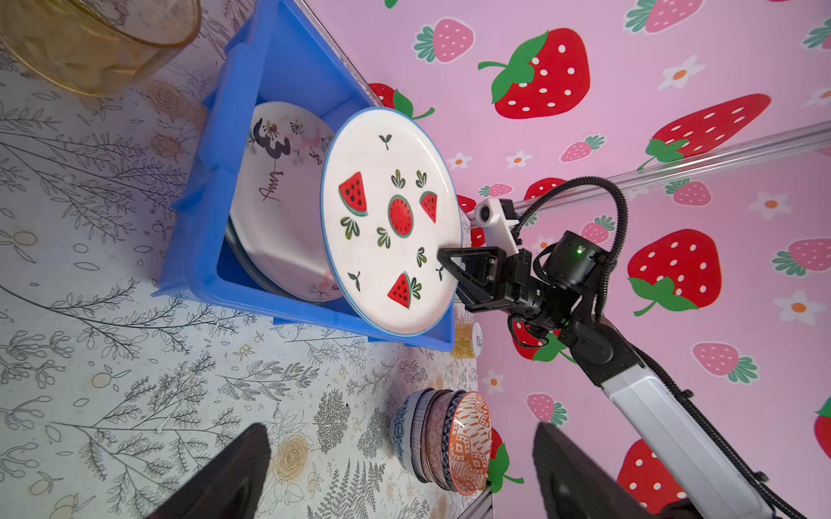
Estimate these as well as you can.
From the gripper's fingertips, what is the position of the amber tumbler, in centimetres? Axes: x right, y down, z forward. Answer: (-16.4, -16.4, 6.1)
